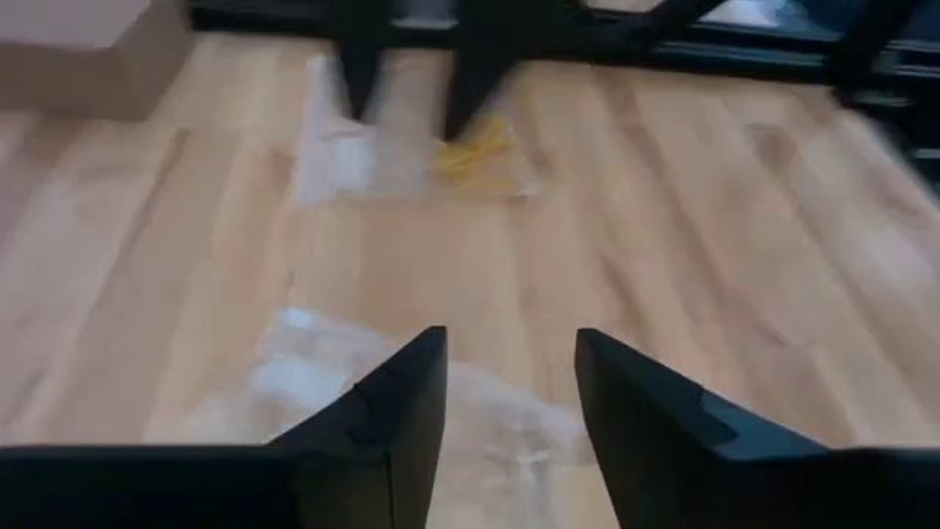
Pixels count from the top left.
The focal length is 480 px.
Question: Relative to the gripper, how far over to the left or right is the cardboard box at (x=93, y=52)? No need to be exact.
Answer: left by 237 mm

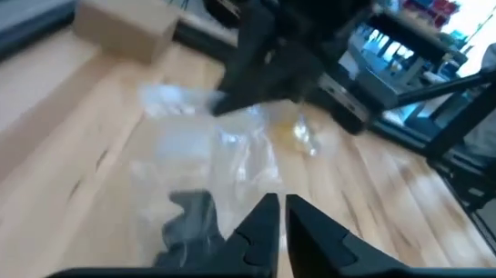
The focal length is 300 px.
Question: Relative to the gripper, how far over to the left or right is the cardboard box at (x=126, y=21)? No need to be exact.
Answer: left by 176 mm

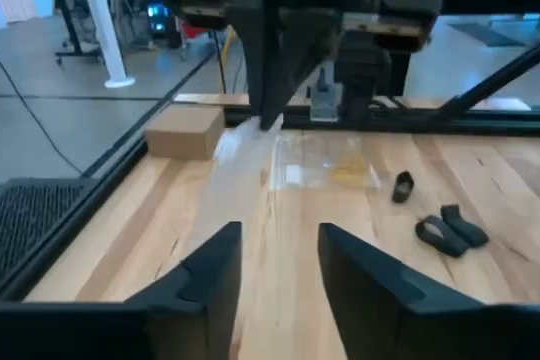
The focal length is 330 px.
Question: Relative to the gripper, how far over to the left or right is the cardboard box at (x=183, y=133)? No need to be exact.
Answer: left by 123 mm

